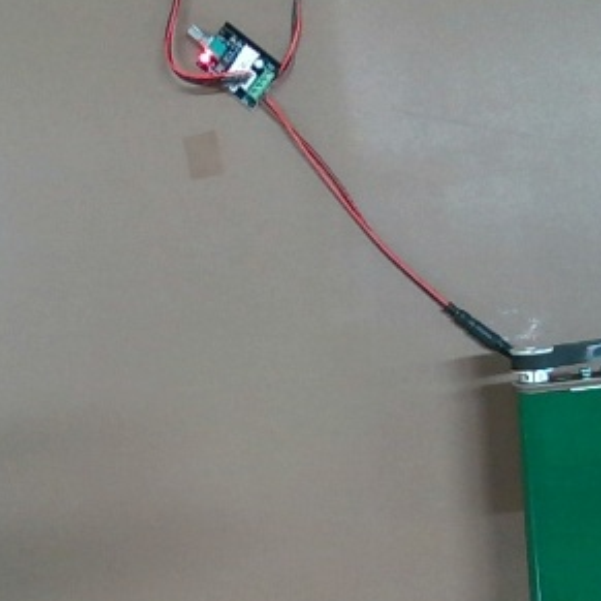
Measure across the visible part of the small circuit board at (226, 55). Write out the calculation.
True size: about 6.4 cm
Endpoints: (193, 27), (266, 88)
Apparent size = sqrt((266 - 193)^2 + (88 - 27)^2) = 95 px
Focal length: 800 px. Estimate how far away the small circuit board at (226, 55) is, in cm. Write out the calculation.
Distance from the camera = focal length * true size / apparent size = 800 * 6.4 / 95 = 53.9 cm
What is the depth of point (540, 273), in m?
0.560
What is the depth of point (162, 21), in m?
0.540
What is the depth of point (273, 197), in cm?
55.5
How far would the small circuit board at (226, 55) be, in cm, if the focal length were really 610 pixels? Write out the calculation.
Distance from the camera = focal length * true size / apparent size = 610 * 6.4 / 95 = 41.1 cm
